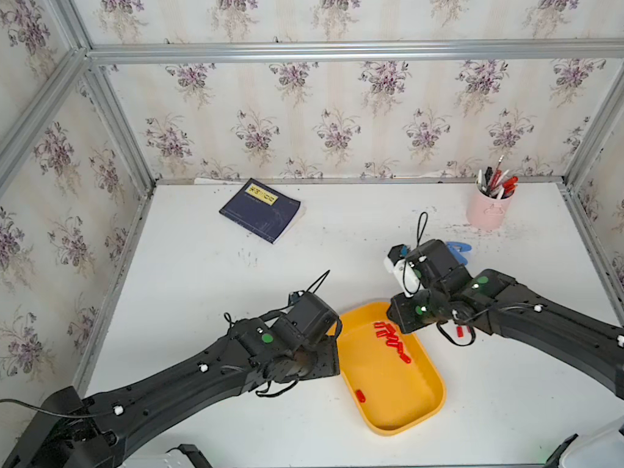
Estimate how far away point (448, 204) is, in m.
1.17
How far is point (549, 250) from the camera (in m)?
1.09
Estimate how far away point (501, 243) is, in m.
1.10
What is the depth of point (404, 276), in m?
0.74
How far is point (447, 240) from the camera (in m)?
1.10
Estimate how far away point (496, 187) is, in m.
1.09
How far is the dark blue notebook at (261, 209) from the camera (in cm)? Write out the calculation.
True span ≈ 13.0 cm
Opposite edges: (249, 230), (273, 188)
Apparent span = √((273 − 249)² + (230 − 188)²) = 48 px
Focal length ≈ 450 px
Distance from the camera = focal length × true span / apparent span = 450 × 13.0 / 48 = 121.9 cm
